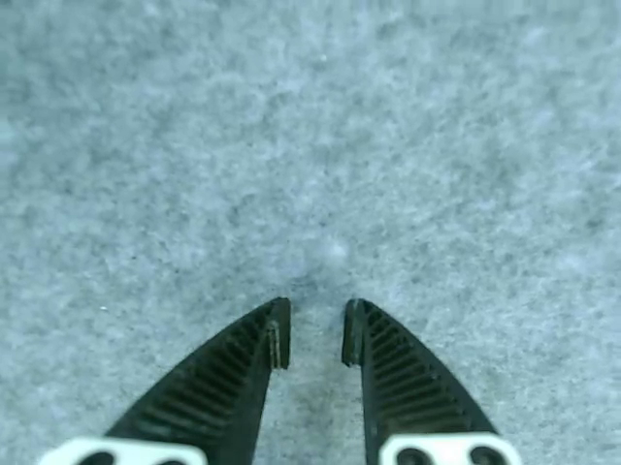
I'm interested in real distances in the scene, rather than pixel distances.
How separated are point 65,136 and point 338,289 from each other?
78 millimetres

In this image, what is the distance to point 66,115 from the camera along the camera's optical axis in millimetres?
103

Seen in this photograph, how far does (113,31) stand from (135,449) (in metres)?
0.084

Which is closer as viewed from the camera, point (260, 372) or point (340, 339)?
point (260, 372)

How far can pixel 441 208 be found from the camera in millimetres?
110

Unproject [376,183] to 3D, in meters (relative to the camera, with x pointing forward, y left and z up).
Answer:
(0.106, -0.013, 0.012)

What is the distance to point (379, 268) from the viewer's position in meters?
0.117

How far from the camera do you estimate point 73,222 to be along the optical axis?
0.114 metres

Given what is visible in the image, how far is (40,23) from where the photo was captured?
95mm

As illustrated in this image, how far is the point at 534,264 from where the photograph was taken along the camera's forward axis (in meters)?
0.116

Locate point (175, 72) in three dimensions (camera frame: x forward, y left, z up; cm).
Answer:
(9.8, 3.3, 3.6)

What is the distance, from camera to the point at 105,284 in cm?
12.1

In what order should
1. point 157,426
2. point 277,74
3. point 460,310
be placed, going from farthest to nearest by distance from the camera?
point 460,310 > point 277,74 > point 157,426

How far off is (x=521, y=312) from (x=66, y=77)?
129 millimetres

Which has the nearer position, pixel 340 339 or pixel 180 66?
pixel 180 66

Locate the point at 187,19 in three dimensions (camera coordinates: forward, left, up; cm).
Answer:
(9.4, 2.9, 4.6)

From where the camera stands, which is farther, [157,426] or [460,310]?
[460,310]

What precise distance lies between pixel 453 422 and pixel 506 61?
75mm

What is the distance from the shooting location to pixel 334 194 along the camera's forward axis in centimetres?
10.8

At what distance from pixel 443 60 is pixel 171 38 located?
0.195ft

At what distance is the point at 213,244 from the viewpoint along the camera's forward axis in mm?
115

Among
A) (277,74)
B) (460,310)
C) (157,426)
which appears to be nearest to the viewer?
(157,426)
